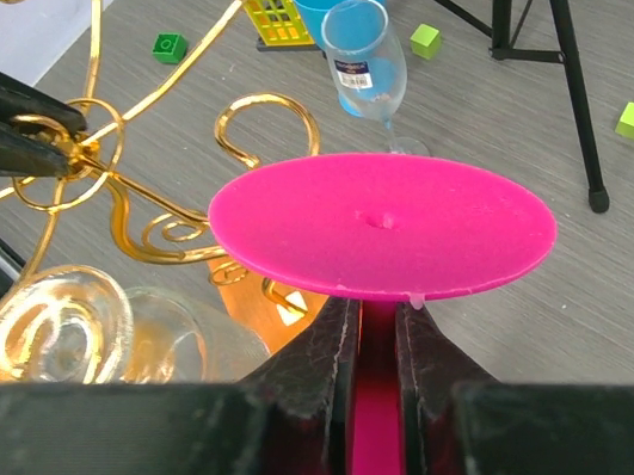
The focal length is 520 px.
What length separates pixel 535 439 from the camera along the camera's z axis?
30 mm

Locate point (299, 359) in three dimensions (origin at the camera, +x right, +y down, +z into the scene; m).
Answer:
(-0.003, 0.022, 0.093)

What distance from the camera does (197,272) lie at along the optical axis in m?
0.580

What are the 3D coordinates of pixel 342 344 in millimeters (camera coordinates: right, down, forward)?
(5, 20, 98)

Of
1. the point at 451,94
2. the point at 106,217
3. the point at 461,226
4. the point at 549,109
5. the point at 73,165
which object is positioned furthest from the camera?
the point at 106,217

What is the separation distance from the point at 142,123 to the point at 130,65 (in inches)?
3.90

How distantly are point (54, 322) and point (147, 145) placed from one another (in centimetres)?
51.5

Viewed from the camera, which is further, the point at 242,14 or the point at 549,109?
the point at 242,14

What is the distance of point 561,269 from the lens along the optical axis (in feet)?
1.515

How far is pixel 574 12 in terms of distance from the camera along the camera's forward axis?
548mm

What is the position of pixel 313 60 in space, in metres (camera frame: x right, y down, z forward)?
(-0.002, -0.215, 0.633)

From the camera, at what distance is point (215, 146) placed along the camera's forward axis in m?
0.632

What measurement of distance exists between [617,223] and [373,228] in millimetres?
439

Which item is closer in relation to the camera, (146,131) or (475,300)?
(475,300)

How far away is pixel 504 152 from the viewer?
51.9 cm

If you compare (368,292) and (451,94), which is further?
(451,94)

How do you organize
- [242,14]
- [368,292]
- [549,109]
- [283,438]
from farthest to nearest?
[242,14] → [549,109] → [368,292] → [283,438]

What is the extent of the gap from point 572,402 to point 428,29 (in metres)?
0.601

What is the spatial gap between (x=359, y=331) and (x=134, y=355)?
0.102 metres

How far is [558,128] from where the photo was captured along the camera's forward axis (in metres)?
0.509

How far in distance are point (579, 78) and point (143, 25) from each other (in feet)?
1.916

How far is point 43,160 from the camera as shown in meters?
0.231

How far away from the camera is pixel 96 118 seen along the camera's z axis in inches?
27.70
